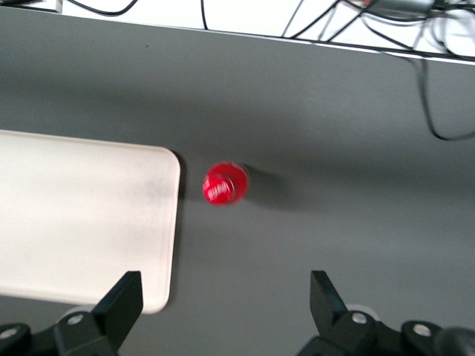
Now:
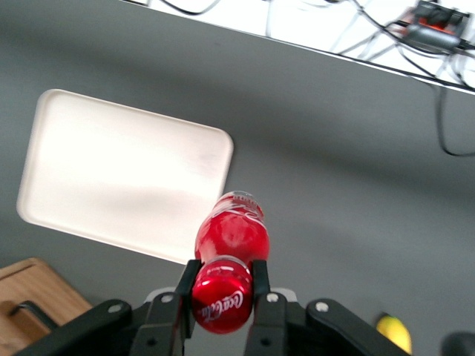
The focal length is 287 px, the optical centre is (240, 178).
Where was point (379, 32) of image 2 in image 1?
[337, 3]
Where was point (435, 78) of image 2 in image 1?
[413, 51]
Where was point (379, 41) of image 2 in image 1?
[338, 14]
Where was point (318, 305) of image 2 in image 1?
on the gripper
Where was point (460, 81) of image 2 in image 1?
[443, 50]
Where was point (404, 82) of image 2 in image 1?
[376, 60]
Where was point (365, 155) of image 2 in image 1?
[341, 154]
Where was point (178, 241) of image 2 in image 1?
hidden
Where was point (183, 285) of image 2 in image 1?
on the gripper
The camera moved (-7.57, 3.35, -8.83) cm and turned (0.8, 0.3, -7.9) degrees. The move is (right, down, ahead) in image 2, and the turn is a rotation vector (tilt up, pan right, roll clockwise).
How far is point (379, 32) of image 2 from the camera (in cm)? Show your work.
Same point in image 1: (337, 3)
Lens distortion: small
Without the rotation = (337, 3) rotated by (-0.8, -0.3, 7.9) degrees = (357, 23)
Disparity in x = 357 - 379 = -22 px
Pixels from centre = 357 - 240 = 117 px
Depth = (focal length · move right - pixels from centre · move ahead) / disparity = (287 · (-7.57) - 117 · (-8.83)) / (-22) = (-2172.59 - (-1033.11)) / (-22) = -1139.48 / (-22) = 51.8 cm
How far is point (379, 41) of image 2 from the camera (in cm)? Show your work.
Same point in image 1: (338, 14)
Lens distortion: small
Without the rotation = (338, 14) rotated by (-0.8, -0.3, 7.9) degrees = (357, 34)
Disparity in x = 357 - 379 = -22 px
Pixels from centre = 357 - 240 = 117 px
Depth = (focal length · move right - pixels from centre · move ahead) / disparity = (287 · (-7.57) - 117 · (-8.83)) / (-22) = (-2172.59 - (-1033.11)) / (-22) = -1139.48 / (-22) = 51.8 cm
